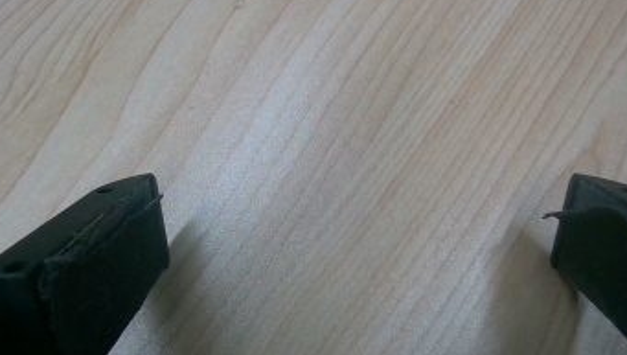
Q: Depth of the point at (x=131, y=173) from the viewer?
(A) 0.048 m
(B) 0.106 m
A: B
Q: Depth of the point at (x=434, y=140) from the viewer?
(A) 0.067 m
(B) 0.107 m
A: B
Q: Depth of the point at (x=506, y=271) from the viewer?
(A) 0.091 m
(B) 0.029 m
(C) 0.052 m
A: A
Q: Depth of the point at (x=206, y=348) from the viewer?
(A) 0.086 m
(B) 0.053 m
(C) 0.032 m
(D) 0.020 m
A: A
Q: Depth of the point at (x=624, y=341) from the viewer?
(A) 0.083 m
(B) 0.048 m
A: A
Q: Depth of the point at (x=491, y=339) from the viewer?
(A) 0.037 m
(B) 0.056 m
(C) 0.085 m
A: C
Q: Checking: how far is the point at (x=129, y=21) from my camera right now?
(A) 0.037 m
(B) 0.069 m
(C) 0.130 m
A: C
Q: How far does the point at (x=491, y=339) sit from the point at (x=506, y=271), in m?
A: 0.016 m
